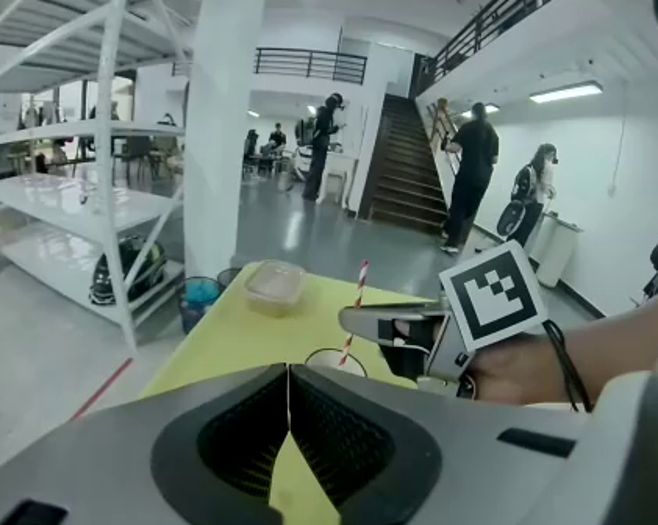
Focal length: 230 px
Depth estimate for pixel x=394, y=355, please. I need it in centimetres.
~25cm
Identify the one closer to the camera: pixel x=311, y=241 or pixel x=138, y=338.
pixel x=138, y=338
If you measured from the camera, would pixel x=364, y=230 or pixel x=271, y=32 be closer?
pixel x=364, y=230
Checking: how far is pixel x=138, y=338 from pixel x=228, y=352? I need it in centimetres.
~106cm
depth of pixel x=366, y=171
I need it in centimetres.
~277cm
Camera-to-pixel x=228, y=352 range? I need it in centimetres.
~37cm
